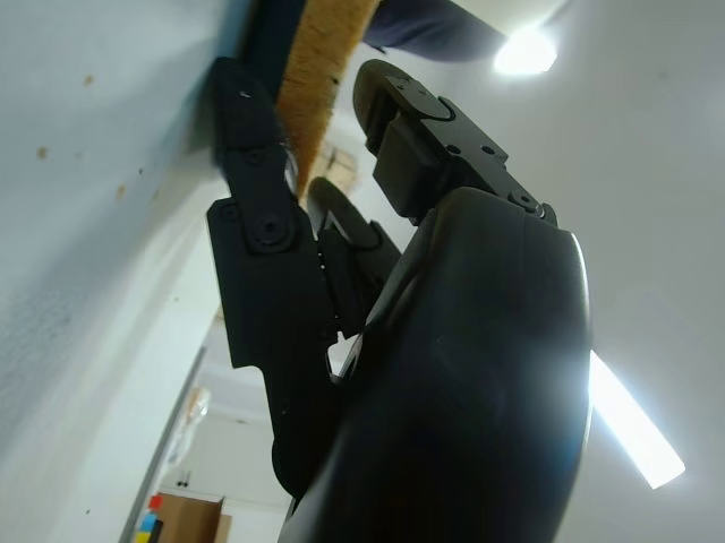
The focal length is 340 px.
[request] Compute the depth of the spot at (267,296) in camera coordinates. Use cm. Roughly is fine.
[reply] 7
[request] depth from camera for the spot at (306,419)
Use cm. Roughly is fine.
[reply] 7
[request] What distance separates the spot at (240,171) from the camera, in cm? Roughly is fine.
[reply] 8
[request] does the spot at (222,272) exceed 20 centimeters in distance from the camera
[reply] nope
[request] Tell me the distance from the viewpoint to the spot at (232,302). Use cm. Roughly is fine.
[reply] 7
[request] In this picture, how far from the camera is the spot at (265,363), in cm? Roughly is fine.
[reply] 7
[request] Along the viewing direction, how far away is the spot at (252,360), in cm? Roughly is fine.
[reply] 7
